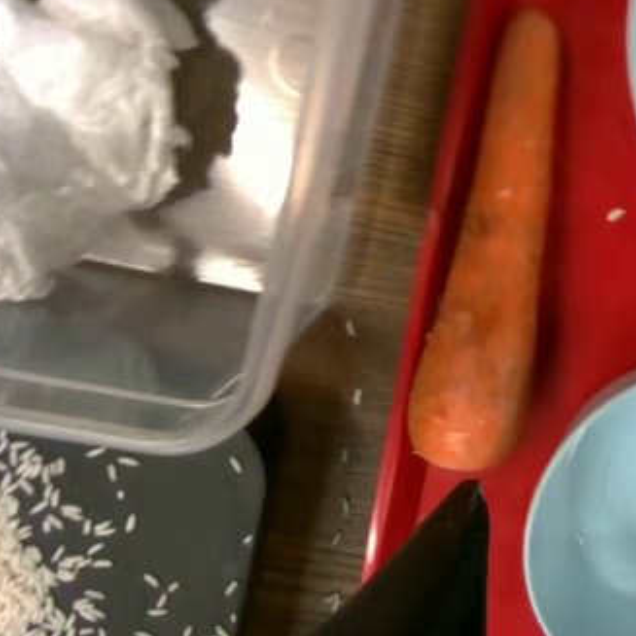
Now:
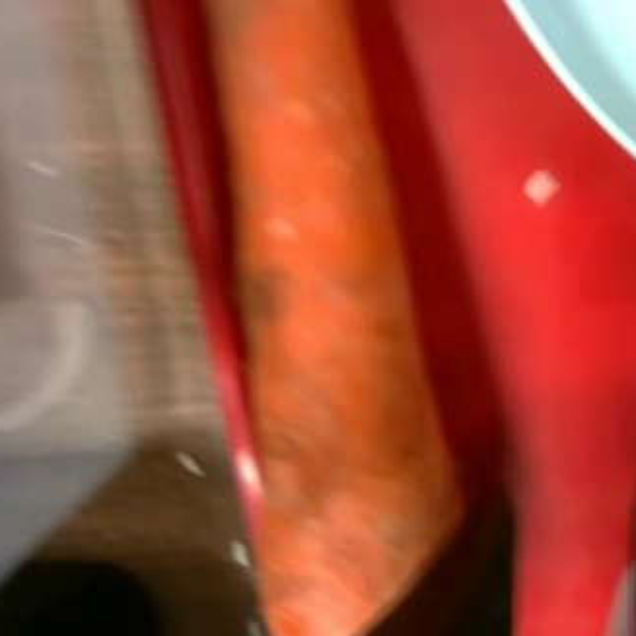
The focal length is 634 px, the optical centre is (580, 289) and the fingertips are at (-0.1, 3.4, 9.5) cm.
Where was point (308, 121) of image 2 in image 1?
[533, 149]
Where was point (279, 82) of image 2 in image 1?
[524, 127]
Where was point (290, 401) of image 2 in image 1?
[482, 282]
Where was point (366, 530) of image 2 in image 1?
[500, 360]
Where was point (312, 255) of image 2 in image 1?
[516, 212]
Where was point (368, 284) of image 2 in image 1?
[535, 234]
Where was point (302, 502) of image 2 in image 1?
[471, 336]
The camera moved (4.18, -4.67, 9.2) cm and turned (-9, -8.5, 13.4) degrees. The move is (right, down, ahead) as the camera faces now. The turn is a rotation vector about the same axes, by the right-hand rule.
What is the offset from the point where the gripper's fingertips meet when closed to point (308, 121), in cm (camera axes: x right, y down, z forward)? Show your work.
In image 1: (533, 149)
Lens distortion: small
Without the rotation = (533, 149) rotated by (9, 8.5, -13.4) degrees = (582, 46)
Disparity in x = 582 − 308 = 274 px
Pixels from centre = 582 − 580 = 2 px
Depth = (focal length × move right − pixels from centre × move ahead) / disparity = (634 × 4.18 − 2 × 9.2) / 274 = (2650.12 − 18.4) / 274 = 2631.72 / 274 = 9.6 cm
Right of the camera = (x − centre x) × depth / focal length = (308 − 580) × 9.6 / 634 = -4.1 cm
Down from the camera = (y − centre y) × depth / focal length = (121 − 289) × 9.6 / 634 = -2.5 cm
From the fingertips = (right, down, depth) − fingertips = (-4.1, -2.5, 9.6) − (-0.1, 3.4, 9.5) = (-4.0, -5.9, 0.1) cm
Would the fingertips close on that exact spot? no
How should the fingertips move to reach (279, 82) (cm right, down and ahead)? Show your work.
In image 1: (524, 127)
Lens distortion: small
Without the rotation = (524, 127) rotated by (9, 8.5, -13.4) degrees = (567, 25)
Disparity in x = 567 − 279 = 288 px
Pixels from centre = 567 − 580 = -13 px
Depth = (focal length × move right − pixels from centre × move ahead) / disparity = (634 × 4.18 − (-13) × 9.2) / 288 = (2650.12 − (-119.6)) / 288 = 2769.72 / 288 = 9.6 cm
Right of the camera = (x − centre x) × depth / focal length = (279 − 580) × 9.6 / 634 = -4.6 cm
Down from the camera = (y − centre y) × depth / focal length = (82 − 289) × 9.6 / 634 = -3.1 cm
From the fingertips = (right, down, depth) − fingertips = (-4.6, -3.1, 9.6) − (-0.1, 3.4, 9.5) = (-4.5, -6.5, 0.1) cm
Would the fingertips close on that exact spot? no
